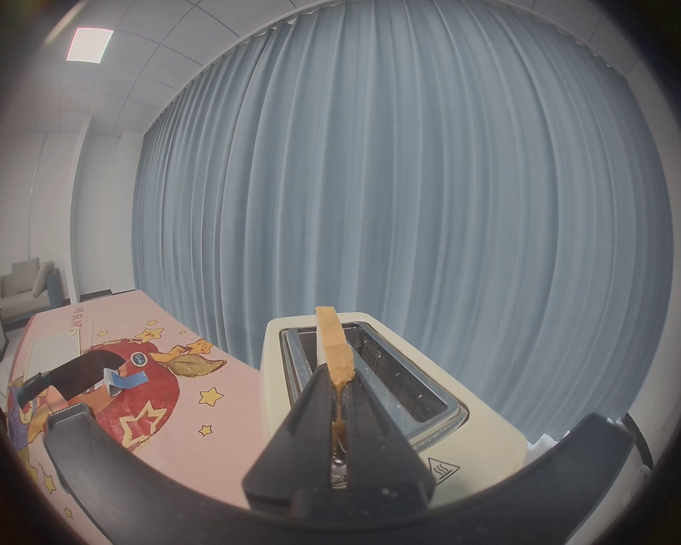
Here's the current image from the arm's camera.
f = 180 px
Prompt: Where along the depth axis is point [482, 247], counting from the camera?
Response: about 569 millimetres

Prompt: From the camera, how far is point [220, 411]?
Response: about 200 millimetres

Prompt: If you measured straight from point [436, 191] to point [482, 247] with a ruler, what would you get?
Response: about 267 millimetres

